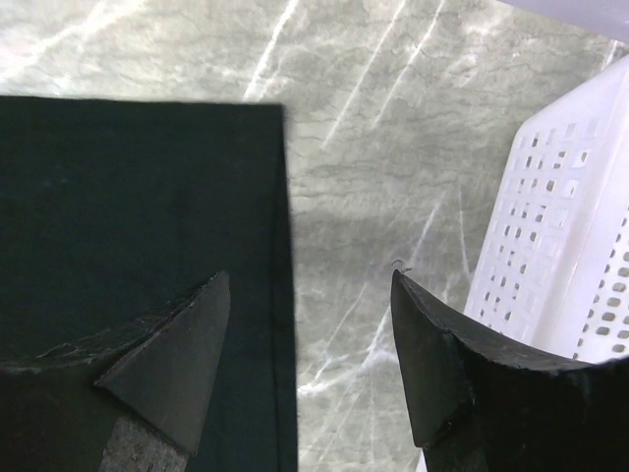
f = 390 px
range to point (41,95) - 6.6 inches
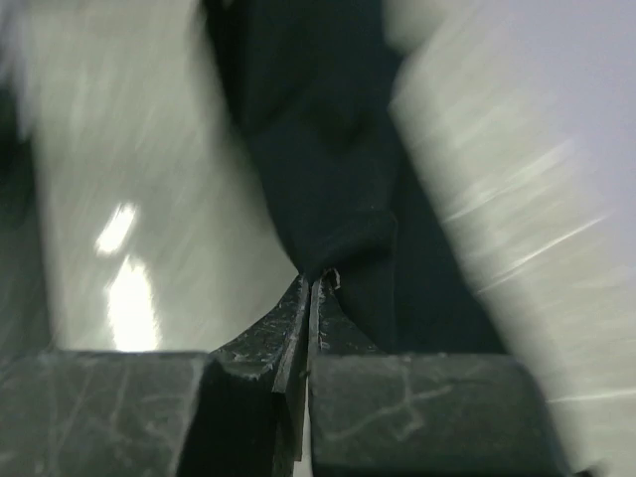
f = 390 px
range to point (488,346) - 19.3 inches
